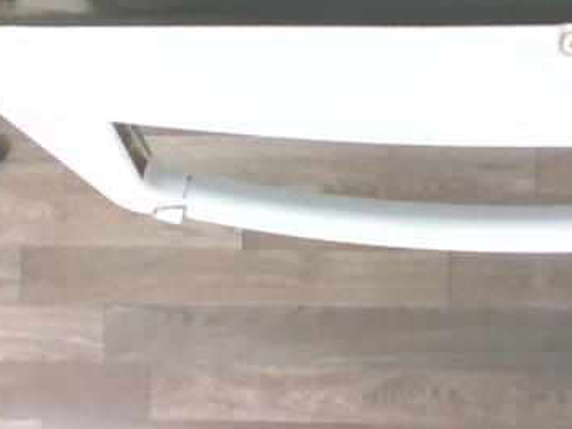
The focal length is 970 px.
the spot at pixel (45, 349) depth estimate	1.2 meters
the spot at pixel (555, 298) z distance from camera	1.2 meters
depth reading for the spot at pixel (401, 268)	1.2 meters
